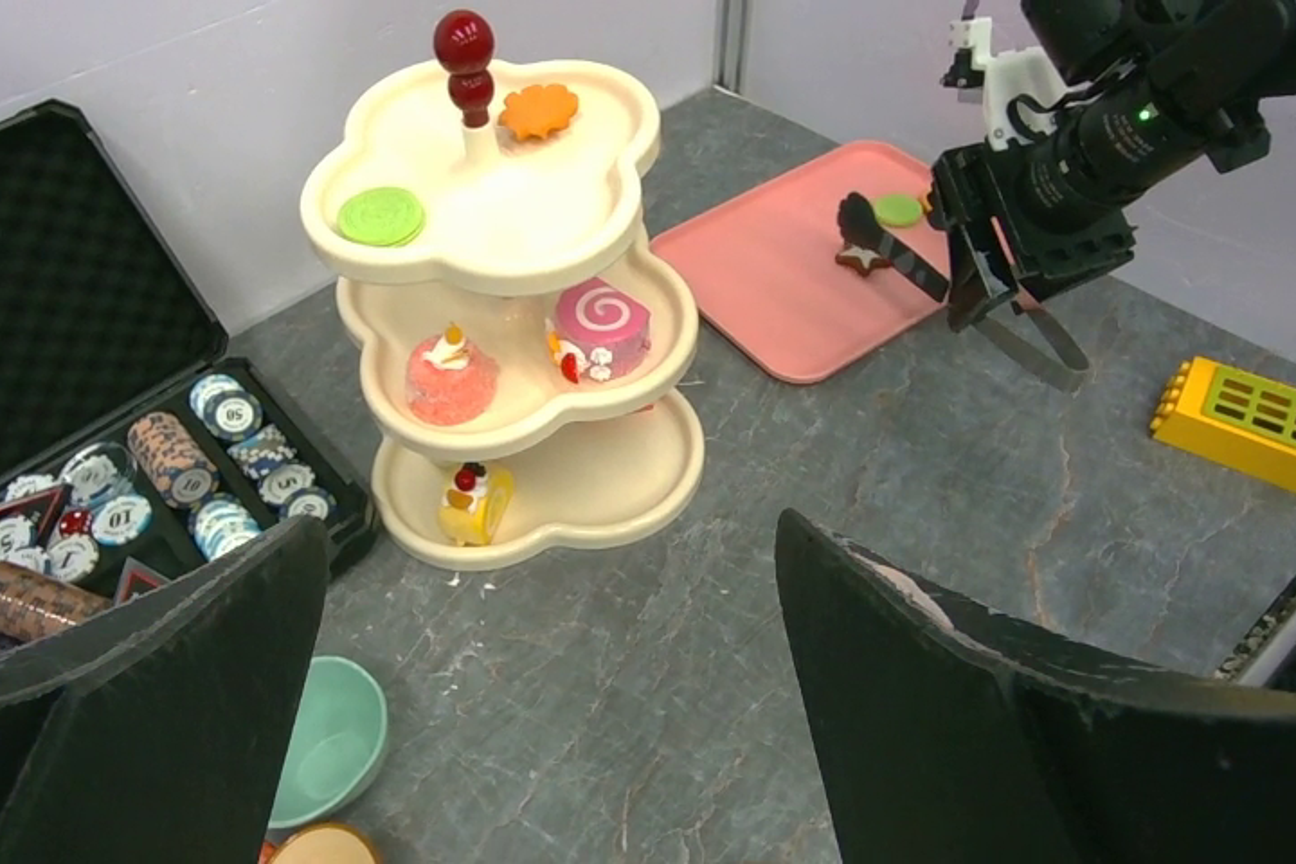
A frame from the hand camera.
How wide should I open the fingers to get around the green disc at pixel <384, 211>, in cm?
I'd estimate 4.4cm.
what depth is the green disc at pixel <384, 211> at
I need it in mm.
403mm.
